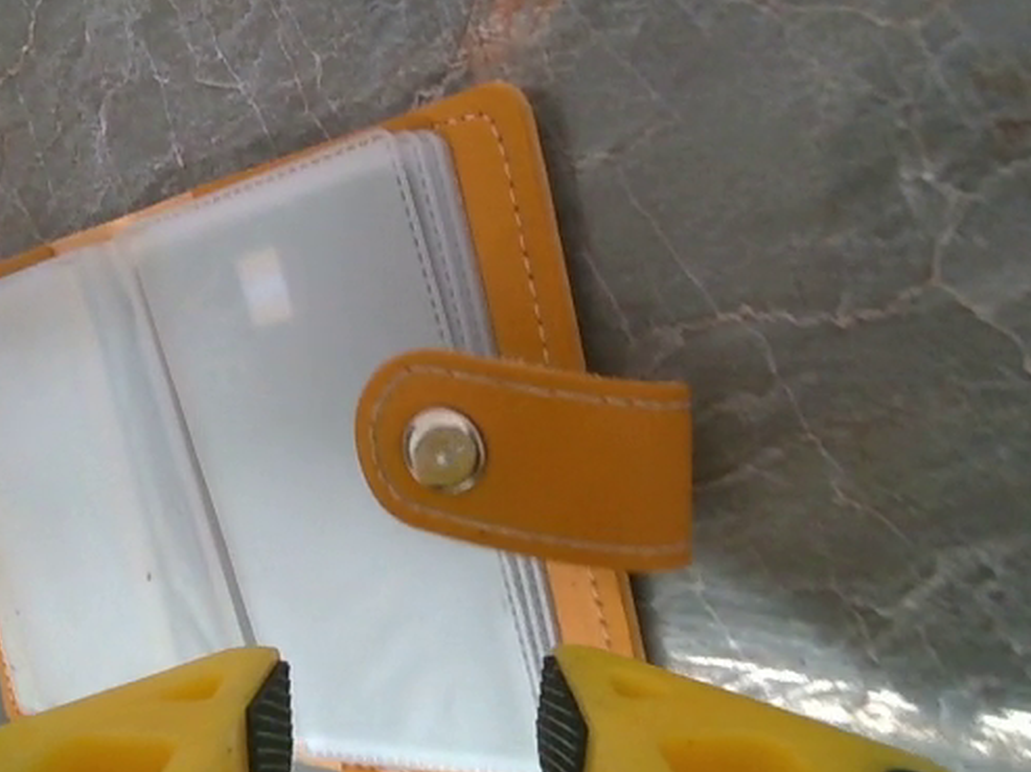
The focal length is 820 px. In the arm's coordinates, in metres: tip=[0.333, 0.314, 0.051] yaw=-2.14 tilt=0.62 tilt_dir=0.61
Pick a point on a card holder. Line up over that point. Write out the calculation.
Card holder: pixel (155, 386)
Going straight down, the gripper lands at: (509, 597)
Error right in the image ≈ -0.067 m
Error up in the image ≈ 0.021 m
Image right, in the arm's axes = (cos(yaw), sin(yaw)) = (cos(-2.14), sin(-2.14)) = (-0.539, -0.842)
Image up, in the arm's axes = (-sin(yaw), cos(yaw)) = (0.842, -0.539)
Move = error right × image right + error up × image up = -0.067 × (-0.539, -0.842) + 0.021 × (0.842, -0.539) = (0.054, 0.045) m
Target = tip + move = (0.333, 0.314) + (0.054, 0.045) = (0.387, 0.359) m
Distance to move = √(0.054² + 0.045²) = 0.070 m
Lined up before moving (within 0.02 m)? 0.070 ≥ 0.02, so no
